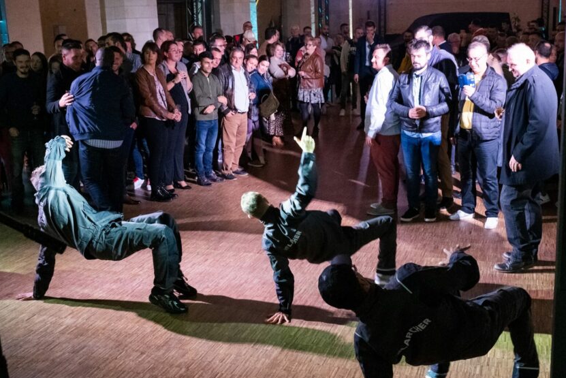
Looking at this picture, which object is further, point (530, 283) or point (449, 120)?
point (449, 120)

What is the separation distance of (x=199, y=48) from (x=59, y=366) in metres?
5.62

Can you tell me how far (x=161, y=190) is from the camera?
7.47 metres

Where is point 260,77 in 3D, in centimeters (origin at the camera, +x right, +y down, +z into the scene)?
(-30, -149, 910)

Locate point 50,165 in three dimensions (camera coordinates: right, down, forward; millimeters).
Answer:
(-1490, -149, 4410)

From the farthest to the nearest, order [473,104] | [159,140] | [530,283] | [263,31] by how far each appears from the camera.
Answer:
[263,31] → [159,140] → [473,104] → [530,283]

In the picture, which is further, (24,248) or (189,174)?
(189,174)

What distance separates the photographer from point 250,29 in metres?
12.4

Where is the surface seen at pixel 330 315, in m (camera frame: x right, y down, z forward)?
(0.31, 0.81, 4.41)

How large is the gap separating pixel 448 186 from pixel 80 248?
360cm

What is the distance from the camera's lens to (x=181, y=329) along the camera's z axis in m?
4.32

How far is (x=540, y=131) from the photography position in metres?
4.70

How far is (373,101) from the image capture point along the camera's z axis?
624cm

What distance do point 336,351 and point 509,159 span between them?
6.60 feet

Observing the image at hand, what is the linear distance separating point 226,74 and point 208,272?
3.51 m

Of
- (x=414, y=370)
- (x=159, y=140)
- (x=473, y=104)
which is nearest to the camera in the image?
(x=414, y=370)

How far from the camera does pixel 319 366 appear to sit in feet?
12.3

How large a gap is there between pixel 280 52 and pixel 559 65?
157 inches

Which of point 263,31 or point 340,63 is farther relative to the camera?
point 263,31

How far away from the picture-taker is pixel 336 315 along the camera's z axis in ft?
14.5

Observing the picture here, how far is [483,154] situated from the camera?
589cm

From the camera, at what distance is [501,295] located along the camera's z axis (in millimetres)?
3096

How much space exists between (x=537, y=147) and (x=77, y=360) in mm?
3306
